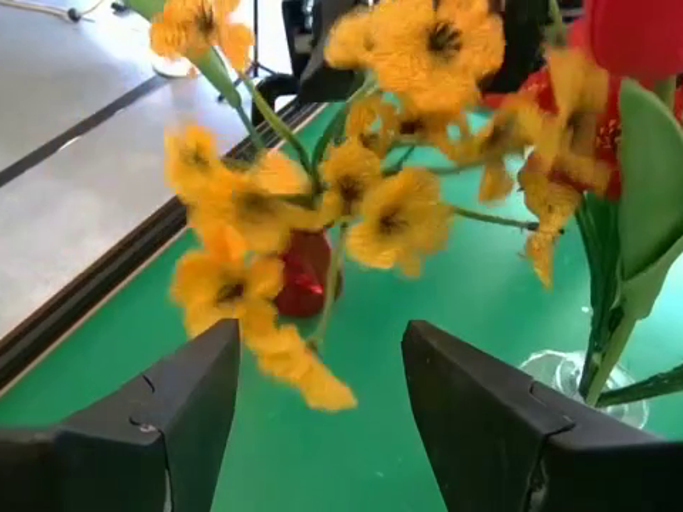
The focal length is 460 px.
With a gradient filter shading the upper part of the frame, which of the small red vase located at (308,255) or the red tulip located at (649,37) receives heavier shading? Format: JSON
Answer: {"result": "the red tulip"}
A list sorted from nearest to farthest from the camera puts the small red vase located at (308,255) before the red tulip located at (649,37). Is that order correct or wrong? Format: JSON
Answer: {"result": "wrong"}
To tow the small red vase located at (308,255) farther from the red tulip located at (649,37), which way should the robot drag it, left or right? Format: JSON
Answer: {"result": "left"}
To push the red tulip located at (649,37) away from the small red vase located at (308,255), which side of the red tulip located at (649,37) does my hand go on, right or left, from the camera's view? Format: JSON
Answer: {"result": "left"}
